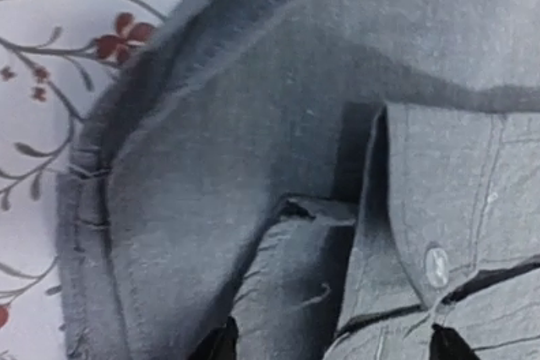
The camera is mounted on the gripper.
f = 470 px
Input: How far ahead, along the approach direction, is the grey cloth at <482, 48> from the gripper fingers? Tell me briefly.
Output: Still 8.4 cm.
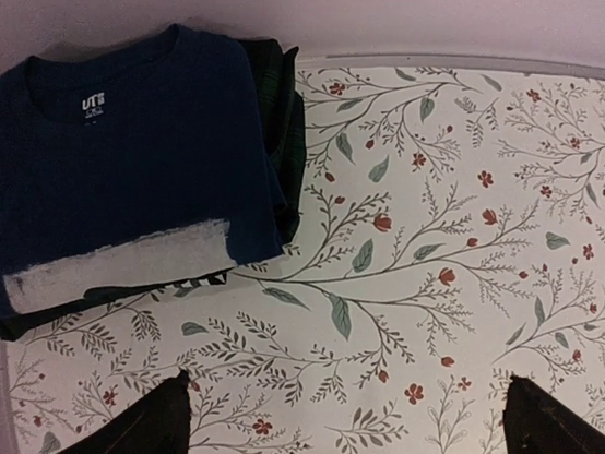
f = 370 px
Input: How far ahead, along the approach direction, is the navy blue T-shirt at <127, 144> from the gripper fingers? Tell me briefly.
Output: Still 16.2 cm.
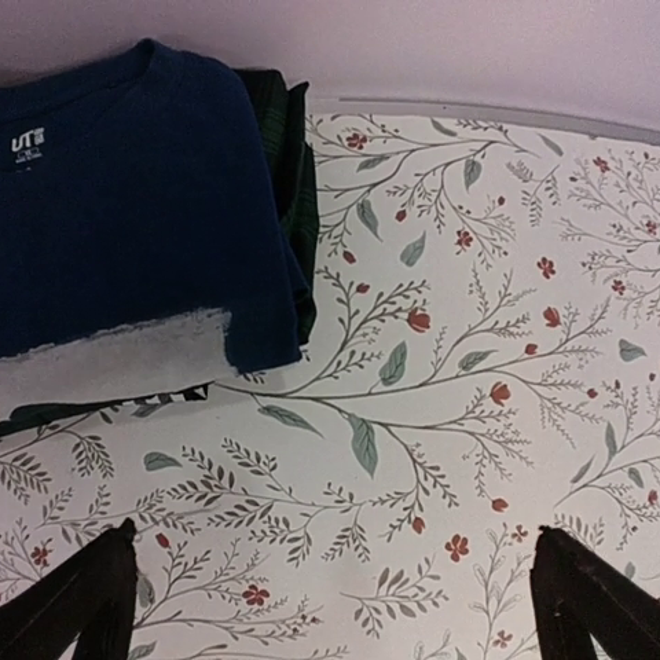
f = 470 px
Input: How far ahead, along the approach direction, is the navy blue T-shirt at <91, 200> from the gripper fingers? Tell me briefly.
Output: Still 14.4 cm.
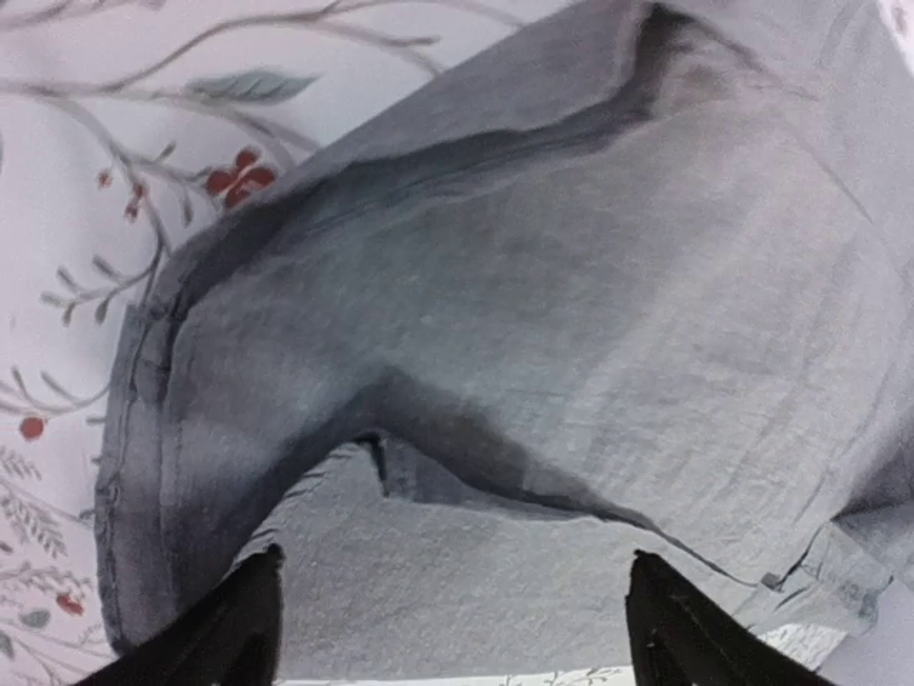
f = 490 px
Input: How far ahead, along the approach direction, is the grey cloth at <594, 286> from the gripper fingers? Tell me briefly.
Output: Still 6.2 cm.
